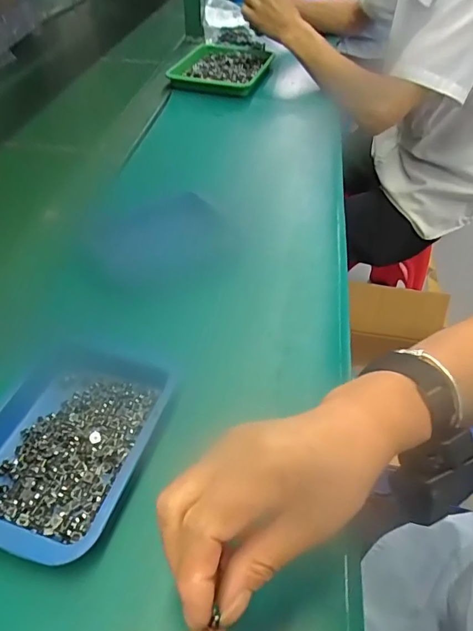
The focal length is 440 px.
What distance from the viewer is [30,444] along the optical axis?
316 mm

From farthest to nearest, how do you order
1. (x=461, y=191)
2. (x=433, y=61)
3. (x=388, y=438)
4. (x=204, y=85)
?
(x=461, y=191)
(x=204, y=85)
(x=433, y=61)
(x=388, y=438)

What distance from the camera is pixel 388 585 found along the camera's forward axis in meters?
0.402

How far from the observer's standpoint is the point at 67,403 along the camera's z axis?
1.124 feet

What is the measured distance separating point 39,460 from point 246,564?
18.2cm

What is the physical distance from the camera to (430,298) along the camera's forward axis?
1.087 m

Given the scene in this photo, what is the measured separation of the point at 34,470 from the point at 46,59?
1.110 metres

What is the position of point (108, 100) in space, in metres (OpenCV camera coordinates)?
(-0.294, -0.492, 1.011)

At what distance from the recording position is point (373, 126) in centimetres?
80.9

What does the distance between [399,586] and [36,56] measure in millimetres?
1229

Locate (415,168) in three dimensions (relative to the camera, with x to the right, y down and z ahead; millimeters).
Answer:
(398, -327, 982)

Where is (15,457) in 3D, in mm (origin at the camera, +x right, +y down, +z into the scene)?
(-156, 100, 311)

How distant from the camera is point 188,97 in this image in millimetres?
785

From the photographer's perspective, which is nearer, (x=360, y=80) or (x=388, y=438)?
(x=388, y=438)

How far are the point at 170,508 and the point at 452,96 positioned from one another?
32.51 inches

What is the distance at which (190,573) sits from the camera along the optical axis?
7.11 inches

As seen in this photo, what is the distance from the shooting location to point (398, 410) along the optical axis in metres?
0.245

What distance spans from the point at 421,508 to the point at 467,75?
30.51 inches

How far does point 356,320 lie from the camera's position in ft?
3.701

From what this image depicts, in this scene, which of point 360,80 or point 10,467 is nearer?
point 10,467

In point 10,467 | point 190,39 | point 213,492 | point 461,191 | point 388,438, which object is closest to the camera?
point 213,492

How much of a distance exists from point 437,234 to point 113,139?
0.719 m

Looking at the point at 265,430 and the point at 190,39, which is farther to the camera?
the point at 190,39
